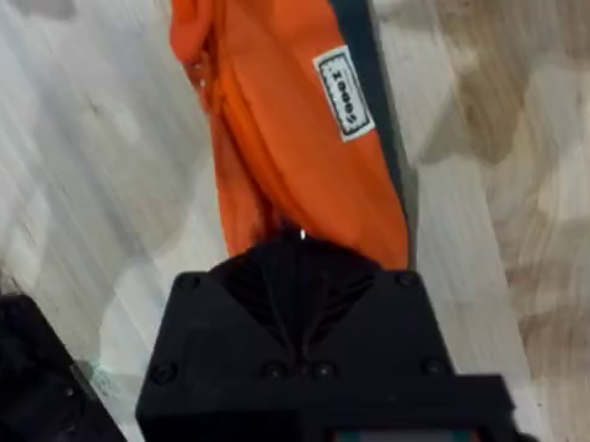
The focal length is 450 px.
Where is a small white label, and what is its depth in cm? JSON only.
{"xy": [344, 93], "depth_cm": 20.2}
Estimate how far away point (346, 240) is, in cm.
18.9
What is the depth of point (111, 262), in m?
0.346
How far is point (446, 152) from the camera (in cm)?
22.8
